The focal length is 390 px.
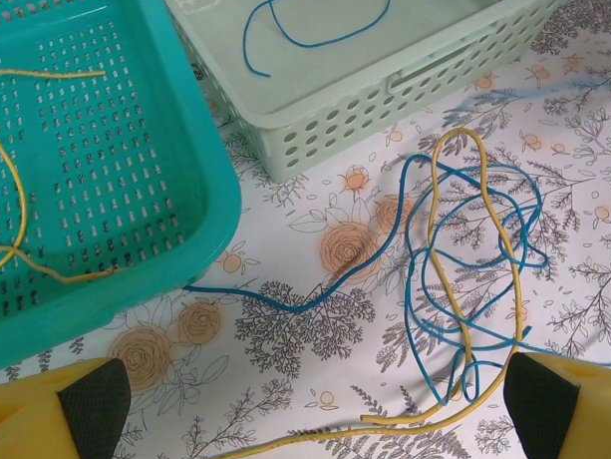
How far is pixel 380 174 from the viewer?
0.278 m

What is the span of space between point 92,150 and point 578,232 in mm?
351

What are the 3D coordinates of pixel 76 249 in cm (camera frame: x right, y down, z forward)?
(-15.5, 1.4, 26.2)

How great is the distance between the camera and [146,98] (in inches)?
12.25

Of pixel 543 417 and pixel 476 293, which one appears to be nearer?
pixel 543 417

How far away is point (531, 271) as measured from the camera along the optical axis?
0.804ft

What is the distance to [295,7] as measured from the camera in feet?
1.135

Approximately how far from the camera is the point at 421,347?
0.231 meters

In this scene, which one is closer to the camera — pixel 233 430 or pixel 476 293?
pixel 233 430

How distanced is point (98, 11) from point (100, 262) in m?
0.243

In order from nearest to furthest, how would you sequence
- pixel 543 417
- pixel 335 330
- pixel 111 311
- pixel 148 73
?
pixel 543 417
pixel 111 311
pixel 335 330
pixel 148 73

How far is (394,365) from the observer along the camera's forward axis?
0.227 meters

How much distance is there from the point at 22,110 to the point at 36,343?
25.8 cm

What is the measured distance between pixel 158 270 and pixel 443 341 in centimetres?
17.0

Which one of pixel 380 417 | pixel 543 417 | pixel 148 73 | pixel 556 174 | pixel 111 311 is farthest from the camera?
pixel 148 73

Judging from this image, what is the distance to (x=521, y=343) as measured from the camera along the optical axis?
0.745 feet

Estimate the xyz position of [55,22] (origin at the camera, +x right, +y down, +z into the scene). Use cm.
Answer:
(-22.3, -18.4, 34.5)

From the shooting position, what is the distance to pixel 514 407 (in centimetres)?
8.9

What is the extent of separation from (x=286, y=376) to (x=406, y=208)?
0.135m

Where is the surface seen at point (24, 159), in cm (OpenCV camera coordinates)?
(-21.3, -5.3, 29.3)

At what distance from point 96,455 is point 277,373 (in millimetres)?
154

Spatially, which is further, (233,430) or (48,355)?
(48,355)

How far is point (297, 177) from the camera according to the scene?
28.0 centimetres
